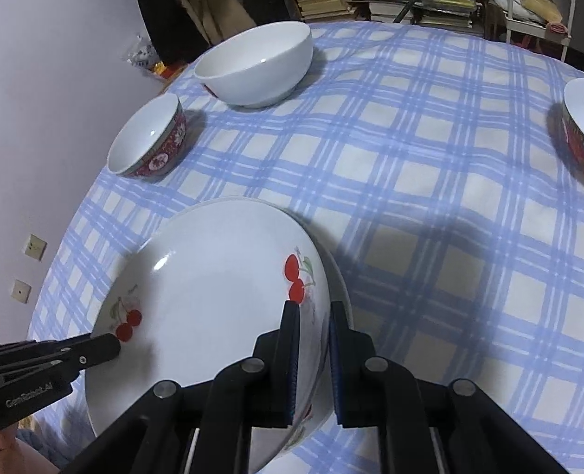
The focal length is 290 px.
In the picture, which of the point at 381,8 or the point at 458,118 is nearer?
the point at 458,118

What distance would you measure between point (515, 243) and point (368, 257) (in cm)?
10.5

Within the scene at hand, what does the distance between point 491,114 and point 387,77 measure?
0.367 feet

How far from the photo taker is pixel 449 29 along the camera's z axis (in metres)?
0.670

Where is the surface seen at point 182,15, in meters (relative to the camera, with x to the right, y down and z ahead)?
(-0.415, -0.797, 0.751)

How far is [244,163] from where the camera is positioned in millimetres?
262

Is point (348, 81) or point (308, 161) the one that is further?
point (348, 81)

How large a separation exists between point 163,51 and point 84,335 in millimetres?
1084

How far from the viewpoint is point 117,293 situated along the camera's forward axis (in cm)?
18.4

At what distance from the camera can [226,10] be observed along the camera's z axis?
2.589 feet

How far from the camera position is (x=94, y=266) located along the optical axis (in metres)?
0.296

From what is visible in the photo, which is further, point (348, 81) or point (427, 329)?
point (348, 81)

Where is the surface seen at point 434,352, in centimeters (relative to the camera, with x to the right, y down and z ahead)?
(8.4, 7.0, 14.6)

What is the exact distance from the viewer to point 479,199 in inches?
6.61

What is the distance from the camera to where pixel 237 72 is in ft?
0.756

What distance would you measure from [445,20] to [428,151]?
2.927 ft

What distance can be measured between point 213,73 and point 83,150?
1.002m

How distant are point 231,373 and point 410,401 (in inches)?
1.88

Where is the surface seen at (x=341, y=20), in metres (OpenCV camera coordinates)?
(0.161, -0.774, 0.793)

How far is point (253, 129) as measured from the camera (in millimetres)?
278

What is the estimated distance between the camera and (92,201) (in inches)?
15.22

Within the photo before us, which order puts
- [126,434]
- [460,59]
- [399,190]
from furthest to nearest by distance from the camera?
[460,59]
[399,190]
[126,434]

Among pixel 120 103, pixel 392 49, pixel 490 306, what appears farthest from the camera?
pixel 120 103
